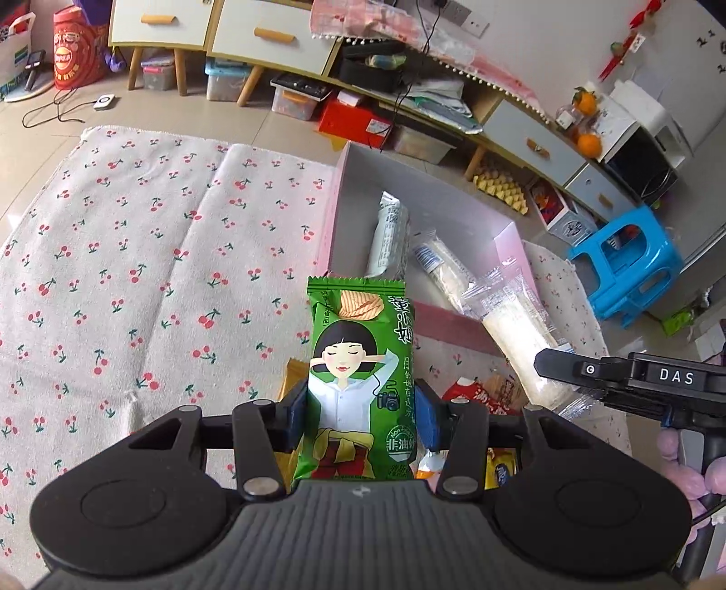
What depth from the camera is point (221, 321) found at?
23.7 centimetres

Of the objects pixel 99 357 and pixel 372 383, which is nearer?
pixel 372 383

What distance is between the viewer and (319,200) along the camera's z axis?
0.345m

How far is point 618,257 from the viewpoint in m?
1.300

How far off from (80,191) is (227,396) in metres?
0.254

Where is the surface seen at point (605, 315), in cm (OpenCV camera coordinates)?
(103.6, 3.0, 115.2)

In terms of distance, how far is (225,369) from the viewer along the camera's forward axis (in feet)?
0.724

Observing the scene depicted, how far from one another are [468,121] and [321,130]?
479mm

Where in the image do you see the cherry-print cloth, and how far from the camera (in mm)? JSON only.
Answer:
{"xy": [135, 282], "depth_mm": 222}

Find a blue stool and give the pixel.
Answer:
[628, 268]

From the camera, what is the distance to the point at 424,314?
0.912 ft

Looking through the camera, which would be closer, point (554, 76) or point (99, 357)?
point (99, 357)

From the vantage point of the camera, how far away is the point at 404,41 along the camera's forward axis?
0.735 meters

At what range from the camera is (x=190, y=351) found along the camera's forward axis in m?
0.217

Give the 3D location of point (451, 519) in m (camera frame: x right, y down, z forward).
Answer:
(0.016, 0.038, 0.050)

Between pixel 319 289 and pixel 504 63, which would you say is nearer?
pixel 319 289

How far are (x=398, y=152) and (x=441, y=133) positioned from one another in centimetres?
17.4

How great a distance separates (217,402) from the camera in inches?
8.18

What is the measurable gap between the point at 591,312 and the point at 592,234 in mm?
1136

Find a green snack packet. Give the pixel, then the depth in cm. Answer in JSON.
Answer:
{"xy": [356, 376], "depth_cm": 13.4}

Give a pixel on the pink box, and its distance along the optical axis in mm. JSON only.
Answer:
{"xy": [453, 325], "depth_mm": 288}
